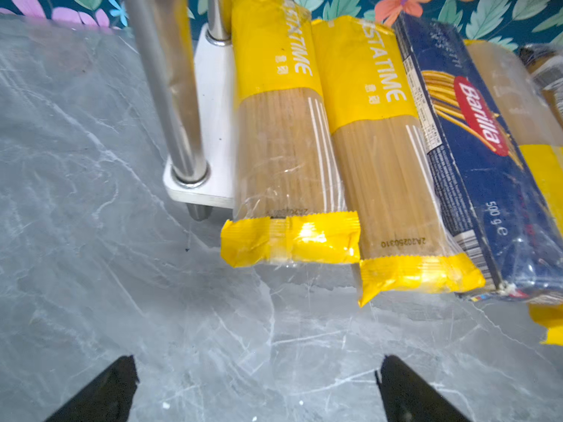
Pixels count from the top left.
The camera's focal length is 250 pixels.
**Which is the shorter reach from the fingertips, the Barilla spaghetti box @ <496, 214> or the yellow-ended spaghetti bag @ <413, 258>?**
yellow-ended spaghetti bag

